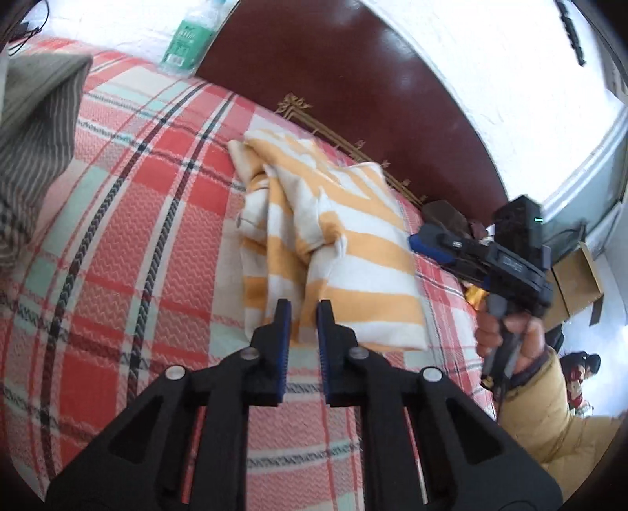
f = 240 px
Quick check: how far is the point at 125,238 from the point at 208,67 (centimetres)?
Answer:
31.6 cm
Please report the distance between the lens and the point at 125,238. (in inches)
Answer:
4.6 in
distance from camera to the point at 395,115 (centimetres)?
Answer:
34.9 cm
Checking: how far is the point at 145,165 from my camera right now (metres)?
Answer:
0.151 m
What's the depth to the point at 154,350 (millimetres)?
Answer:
98 mm
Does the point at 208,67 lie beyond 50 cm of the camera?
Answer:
no
